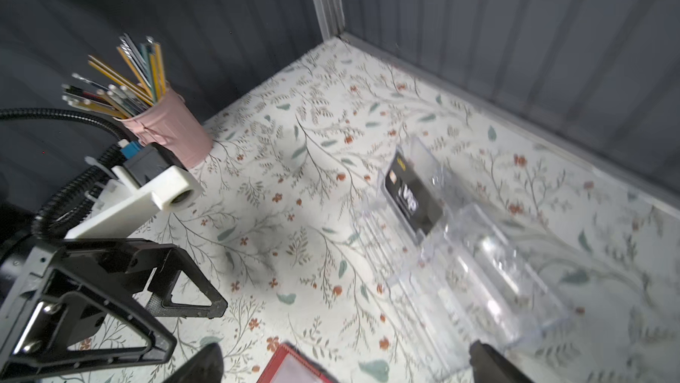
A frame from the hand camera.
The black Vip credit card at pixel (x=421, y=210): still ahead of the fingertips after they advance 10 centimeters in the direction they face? Yes.
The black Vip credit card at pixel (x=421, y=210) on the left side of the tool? No.
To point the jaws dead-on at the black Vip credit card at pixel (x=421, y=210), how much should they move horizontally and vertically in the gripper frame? 6.8 centimeters right; 2.2 centimeters down.
